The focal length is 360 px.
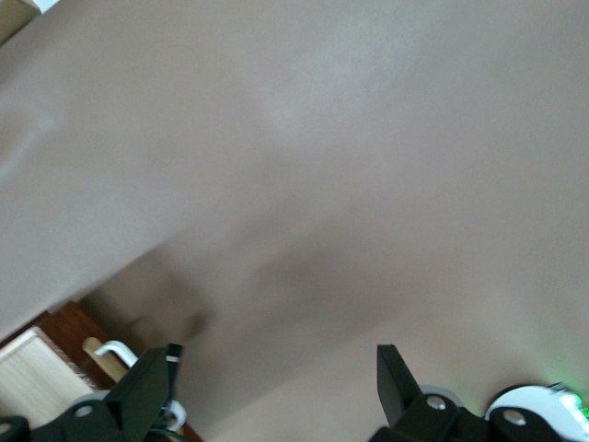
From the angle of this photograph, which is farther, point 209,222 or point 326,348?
point 326,348

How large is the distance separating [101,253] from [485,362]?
0.715 m

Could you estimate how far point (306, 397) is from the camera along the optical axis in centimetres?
68.1

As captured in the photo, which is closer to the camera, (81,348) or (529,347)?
(81,348)

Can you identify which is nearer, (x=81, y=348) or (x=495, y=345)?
(x=81, y=348)

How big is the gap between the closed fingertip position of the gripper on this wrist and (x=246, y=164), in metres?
0.434

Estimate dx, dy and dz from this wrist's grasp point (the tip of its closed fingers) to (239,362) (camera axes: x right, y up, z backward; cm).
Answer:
(-9.6, -20.2, -50.1)

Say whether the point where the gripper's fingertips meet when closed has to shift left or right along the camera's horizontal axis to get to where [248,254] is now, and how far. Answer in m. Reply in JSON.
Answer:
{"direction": "left", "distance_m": 0.072}

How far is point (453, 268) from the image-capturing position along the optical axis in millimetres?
601

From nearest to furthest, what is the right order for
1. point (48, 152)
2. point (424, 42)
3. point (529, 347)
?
point (424, 42) < point (48, 152) < point (529, 347)

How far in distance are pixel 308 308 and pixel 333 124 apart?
314 millimetres

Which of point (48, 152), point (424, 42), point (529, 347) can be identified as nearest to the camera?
point (424, 42)

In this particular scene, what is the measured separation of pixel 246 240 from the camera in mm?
600

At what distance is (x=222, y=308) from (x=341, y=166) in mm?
324

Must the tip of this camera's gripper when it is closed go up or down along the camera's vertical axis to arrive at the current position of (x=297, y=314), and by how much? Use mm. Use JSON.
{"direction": "down", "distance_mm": 104}

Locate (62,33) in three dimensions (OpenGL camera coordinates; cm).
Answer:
(-34.7, 27.9, -52.1)

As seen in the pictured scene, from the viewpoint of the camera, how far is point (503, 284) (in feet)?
1.987

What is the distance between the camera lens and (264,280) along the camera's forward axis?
61.8 cm

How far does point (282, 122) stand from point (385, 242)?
256 mm

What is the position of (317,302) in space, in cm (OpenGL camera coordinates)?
(3.6, -14.0, -62.6)

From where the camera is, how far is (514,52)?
50.8 cm

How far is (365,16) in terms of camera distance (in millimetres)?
503

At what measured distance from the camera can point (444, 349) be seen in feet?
2.111

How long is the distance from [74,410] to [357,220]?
510 mm

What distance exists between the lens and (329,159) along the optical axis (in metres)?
0.559

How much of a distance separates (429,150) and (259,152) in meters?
0.264

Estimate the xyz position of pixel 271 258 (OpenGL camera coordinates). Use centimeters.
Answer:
(-4.4, -6.1, -60.7)
